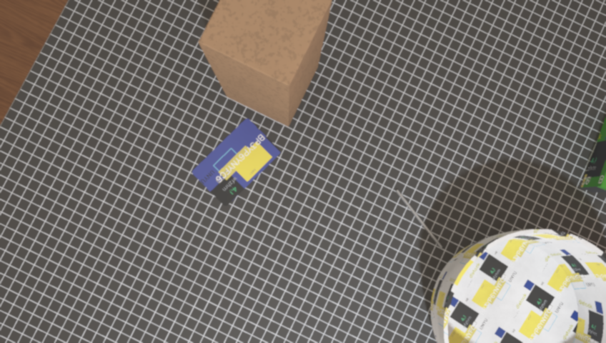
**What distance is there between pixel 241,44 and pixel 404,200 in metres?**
approximately 0.276m

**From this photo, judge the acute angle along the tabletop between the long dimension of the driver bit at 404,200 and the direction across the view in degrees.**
approximately 52 deg

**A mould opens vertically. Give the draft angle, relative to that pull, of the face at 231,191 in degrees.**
approximately 90 deg

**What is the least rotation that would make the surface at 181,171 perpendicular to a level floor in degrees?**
approximately 90 deg

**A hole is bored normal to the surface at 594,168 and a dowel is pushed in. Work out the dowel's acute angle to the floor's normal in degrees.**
approximately 90 deg

